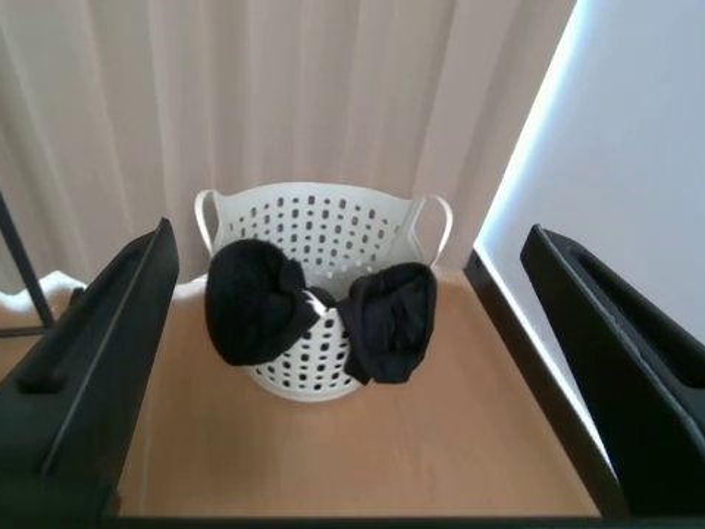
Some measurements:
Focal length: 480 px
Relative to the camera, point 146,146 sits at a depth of 89.8 centimeters.
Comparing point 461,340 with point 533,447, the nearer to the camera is point 533,447.
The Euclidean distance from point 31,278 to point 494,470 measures 93.2 centimeters.
